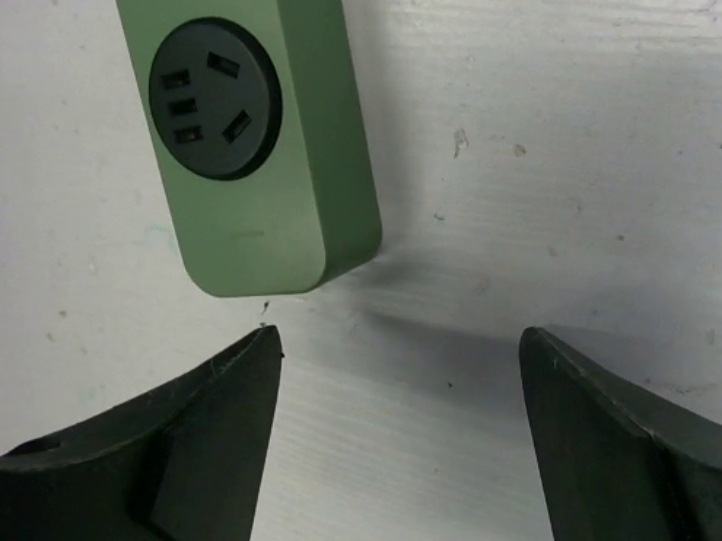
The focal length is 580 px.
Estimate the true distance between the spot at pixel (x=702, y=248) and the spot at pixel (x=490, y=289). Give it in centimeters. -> about 5.1 cm
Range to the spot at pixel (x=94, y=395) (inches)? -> about 9.2 in
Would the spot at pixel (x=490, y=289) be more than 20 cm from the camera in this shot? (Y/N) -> N
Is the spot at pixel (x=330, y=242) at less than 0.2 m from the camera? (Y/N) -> Y
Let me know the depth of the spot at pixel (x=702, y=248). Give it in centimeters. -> about 12.3 cm
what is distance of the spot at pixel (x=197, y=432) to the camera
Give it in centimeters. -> about 9.4 cm
